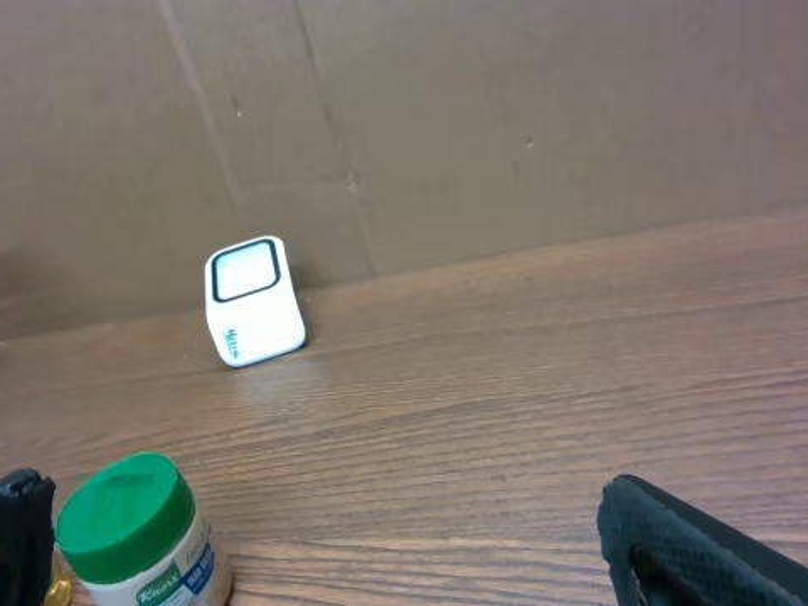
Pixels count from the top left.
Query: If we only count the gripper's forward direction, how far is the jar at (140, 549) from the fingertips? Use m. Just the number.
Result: 0.111
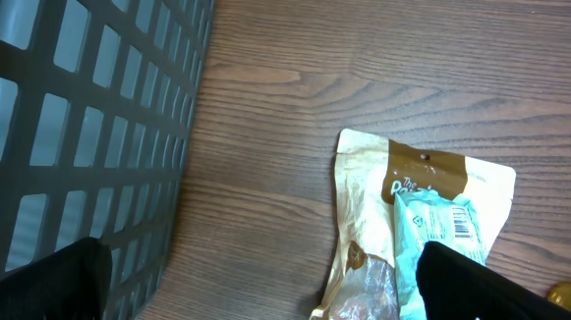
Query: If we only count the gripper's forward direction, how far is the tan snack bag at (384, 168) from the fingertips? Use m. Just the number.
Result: 0.165
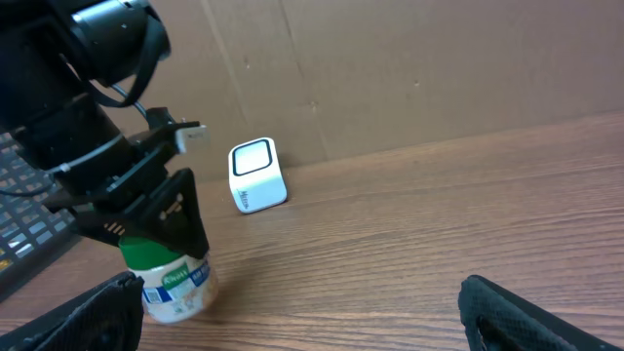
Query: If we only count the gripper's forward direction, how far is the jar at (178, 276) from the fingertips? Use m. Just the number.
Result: 0.131
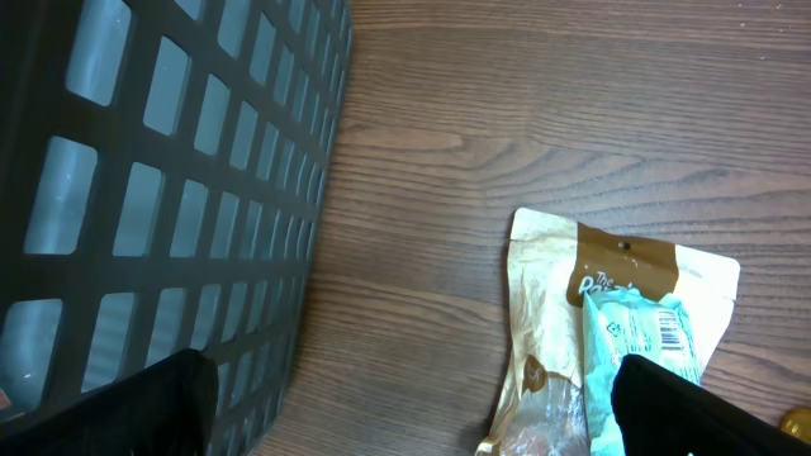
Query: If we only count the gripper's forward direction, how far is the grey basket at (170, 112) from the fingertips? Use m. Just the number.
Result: 0.052
